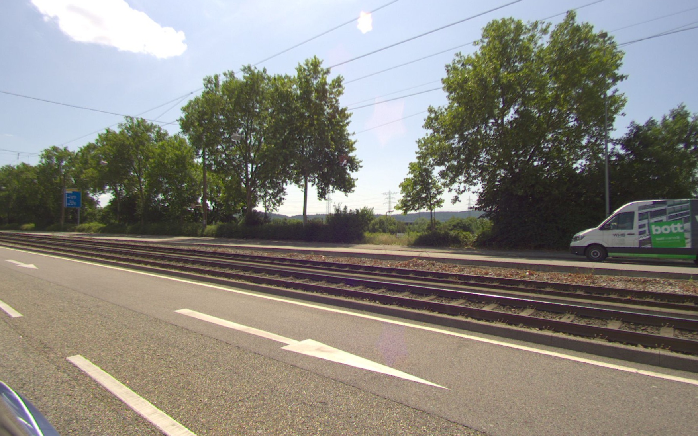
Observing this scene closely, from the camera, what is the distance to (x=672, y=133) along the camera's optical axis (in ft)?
67.4

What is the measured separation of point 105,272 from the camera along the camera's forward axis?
37.7 ft

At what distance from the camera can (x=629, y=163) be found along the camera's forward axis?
72.7 ft

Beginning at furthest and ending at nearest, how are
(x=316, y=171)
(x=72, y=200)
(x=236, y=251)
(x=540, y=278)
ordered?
(x=72, y=200) → (x=316, y=171) → (x=236, y=251) → (x=540, y=278)

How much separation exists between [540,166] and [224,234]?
32.5 m

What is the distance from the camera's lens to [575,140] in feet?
83.0

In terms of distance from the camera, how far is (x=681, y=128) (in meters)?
20.3

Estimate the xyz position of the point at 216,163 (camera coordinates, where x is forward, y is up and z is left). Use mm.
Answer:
(41649, 5628, 13978)

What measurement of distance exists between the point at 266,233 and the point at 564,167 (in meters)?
26.4

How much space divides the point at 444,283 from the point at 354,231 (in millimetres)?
22895

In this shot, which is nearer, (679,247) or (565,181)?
(679,247)

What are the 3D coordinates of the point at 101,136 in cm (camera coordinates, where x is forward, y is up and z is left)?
(6411, 1296, 4034)

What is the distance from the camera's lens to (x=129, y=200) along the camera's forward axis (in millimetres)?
63451

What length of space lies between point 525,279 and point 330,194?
104ft

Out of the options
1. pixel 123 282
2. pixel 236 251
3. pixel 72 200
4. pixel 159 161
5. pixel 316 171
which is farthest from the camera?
pixel 72 200

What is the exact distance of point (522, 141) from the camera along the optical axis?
22.9m

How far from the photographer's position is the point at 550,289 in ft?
32.7

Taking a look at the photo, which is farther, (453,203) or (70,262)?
(453,203)

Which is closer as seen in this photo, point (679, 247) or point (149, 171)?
point (679, 247)

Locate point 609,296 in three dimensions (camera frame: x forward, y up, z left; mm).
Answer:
(8098, -1544, -5247)

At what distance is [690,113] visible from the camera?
20.6m

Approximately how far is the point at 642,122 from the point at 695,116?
2215 mm

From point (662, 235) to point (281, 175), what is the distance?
32.1 m
